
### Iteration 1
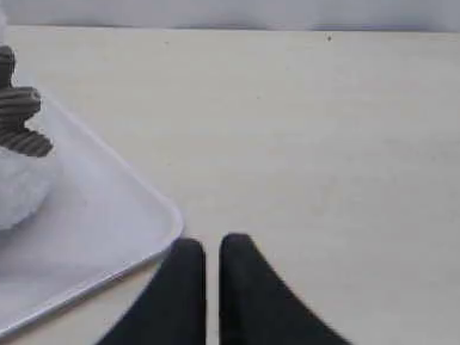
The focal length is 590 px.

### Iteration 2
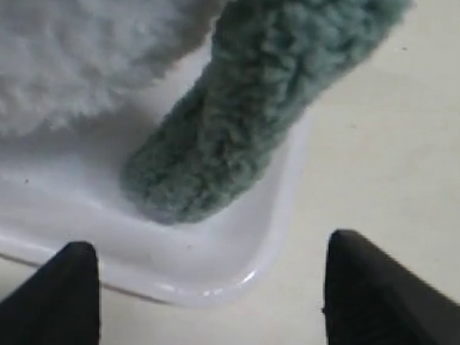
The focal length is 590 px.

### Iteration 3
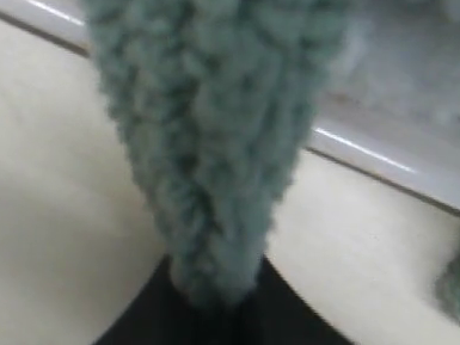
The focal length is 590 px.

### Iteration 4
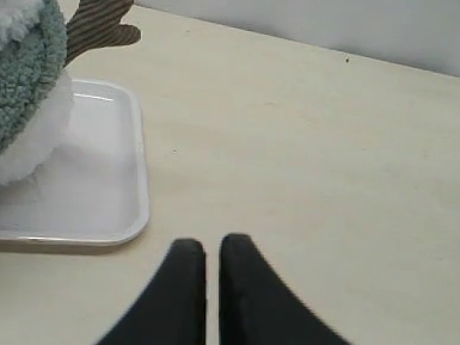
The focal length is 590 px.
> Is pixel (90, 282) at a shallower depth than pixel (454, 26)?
Yes.
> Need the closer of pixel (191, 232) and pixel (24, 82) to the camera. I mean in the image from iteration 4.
Pixel (24, 82).
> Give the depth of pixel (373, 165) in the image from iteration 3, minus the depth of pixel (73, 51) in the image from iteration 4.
-19.9 cm.
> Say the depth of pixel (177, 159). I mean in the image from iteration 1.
47.9 cm.
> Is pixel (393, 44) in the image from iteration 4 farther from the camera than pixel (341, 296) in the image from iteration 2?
Yes.
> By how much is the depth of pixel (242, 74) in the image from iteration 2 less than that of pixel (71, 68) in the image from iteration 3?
3.3 cm.
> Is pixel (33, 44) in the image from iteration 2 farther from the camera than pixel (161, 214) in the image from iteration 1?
No.
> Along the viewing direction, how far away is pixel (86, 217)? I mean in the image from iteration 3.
13.9 cm.
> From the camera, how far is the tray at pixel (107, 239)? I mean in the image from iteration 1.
39.5 cm.
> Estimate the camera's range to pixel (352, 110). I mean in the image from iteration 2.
23.6 cm.
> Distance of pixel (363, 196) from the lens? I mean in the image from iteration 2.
23.1 cm.
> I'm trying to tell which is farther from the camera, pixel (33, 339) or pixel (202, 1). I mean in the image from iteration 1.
Pixel (202, 1).
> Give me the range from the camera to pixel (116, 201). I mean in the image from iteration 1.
42.7 cm.
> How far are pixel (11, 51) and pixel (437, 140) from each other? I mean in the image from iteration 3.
10.5 cm.
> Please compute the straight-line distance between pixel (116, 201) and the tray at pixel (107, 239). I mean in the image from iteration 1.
4.0 cm.
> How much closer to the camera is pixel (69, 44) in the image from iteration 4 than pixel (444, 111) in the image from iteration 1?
22.4 cm.
